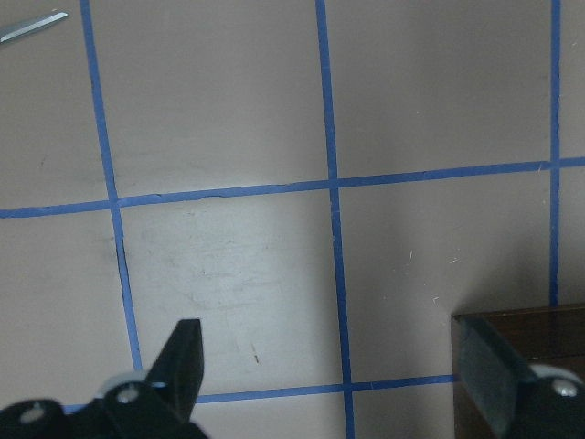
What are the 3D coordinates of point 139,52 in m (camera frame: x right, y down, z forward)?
(-0.172, -0.181, 0.461)

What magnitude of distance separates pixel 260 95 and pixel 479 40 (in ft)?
0.797

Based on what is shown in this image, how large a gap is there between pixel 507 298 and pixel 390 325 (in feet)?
0.441

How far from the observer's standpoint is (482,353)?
122 millimetres

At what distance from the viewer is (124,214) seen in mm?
471

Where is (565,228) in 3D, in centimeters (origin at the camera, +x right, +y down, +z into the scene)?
(29.9, 1.1, 46.8)

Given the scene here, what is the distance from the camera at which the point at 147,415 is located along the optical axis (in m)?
0.090

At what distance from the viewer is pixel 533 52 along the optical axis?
1.495 feet

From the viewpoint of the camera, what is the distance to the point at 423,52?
45.6cm

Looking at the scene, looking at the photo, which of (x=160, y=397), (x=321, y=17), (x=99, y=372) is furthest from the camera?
(x=99, y=372)

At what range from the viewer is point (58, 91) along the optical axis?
0.466 meters

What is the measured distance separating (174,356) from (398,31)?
0.439 meters

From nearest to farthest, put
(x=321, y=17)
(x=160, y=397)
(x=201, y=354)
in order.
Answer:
(x=160, y=397) < (x=201, y=354) < (x=321, y=17)

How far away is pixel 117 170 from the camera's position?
46.7cm

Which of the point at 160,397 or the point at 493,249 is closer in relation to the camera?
the point at 160,397

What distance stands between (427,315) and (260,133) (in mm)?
275

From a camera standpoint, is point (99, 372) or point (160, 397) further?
point (99, 372)

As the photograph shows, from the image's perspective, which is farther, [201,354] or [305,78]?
[305,78]

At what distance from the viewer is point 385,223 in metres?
0.468

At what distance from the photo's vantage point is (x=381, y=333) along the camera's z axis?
0.477 m

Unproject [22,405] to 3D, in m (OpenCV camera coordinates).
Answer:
(-0.061, 0.042, 0.094)

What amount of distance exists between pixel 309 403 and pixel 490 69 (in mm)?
422

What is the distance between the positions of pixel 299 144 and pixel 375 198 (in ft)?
0.334
